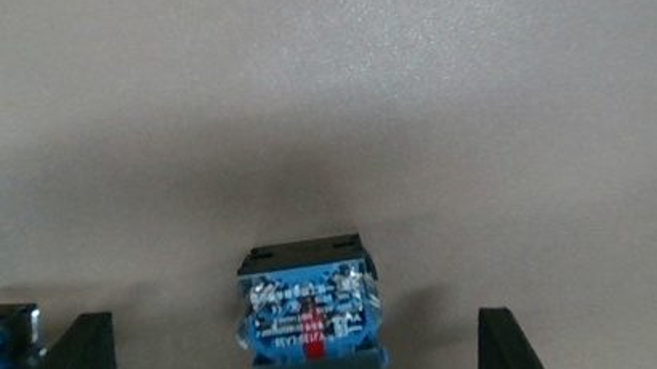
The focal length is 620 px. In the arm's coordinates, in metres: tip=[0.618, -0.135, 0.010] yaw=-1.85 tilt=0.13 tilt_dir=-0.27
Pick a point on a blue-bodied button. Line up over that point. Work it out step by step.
Blue-bodied button: at (311, 328)
Spot straight below the gripper: (296, 321)
Gap right in the picture ≈ 0.004 m
Gap up in the picture ≈ -0.001 m
Picture right, in the arm's axes = (cos(yaw), sin(yaw)) = (cos(-1.85), sin(-1.85)) = (-0.276, -0.961)
Picture up, in the arm's axes = (-sin(yaw), cos(yaw)) = (0.961, -0.276)
Move = gap right · picture right + gap up · picture up = 0.004 · (-0.276, -0.961) + (-0.001) · (0.961, -0.276) = (-0.002, -0.004) m
New position = tip + move = (0.618, -0.135) + (-0.002, -0.004) = (0.616, -0.139) m
Length of the move = √((-0.002)² + (-0.004)²) = 0.004 m
Already lined up (within 0.02 m)? 0.004 < 0.02, so yes
